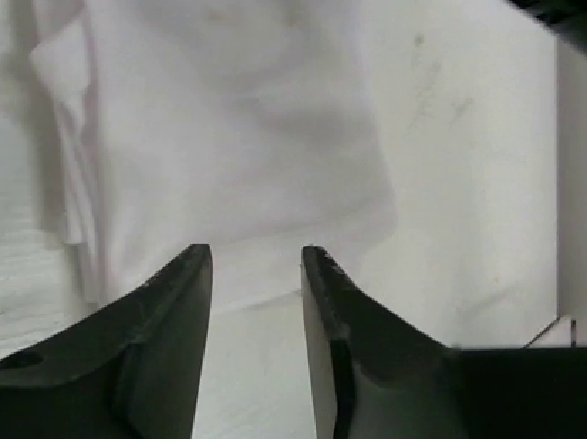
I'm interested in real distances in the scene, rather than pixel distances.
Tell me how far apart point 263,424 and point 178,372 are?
0.473ft

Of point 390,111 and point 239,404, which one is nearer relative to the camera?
point 239,404

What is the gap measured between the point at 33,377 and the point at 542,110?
616mm

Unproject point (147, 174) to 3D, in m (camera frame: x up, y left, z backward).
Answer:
(0.016, 0.051, -0.190)

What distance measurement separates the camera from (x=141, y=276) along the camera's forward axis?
0.19 m

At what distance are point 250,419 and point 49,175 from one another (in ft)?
0.45

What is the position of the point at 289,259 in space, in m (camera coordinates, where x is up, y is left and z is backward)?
(-0.018, 0.002, -0.256)

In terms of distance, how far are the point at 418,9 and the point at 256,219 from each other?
0.657 feet

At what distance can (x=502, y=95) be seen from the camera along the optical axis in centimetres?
48.7

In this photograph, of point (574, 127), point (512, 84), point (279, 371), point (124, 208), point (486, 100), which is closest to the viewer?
point (124, 208)

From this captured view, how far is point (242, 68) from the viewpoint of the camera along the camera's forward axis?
8.88 inches

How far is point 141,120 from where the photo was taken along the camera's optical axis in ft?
0.61

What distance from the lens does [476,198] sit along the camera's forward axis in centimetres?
44.9

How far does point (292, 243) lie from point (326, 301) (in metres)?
0.15

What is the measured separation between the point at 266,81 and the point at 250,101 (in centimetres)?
1.4

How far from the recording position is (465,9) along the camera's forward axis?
41.2cm

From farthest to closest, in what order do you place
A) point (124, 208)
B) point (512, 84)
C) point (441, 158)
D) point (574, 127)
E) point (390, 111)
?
point (574, 127)
point (512, 84)
point (441, 158)
point (390, 111)
point (124, 208)

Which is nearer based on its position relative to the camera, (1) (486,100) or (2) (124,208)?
(2) (124,208)

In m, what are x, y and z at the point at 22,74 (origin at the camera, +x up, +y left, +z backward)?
(0.042, 0.078, -0.154)

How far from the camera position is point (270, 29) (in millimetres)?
237

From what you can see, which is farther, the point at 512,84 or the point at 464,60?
the point at 512,84

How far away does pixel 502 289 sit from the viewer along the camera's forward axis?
508mm

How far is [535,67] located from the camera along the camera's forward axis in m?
0.56
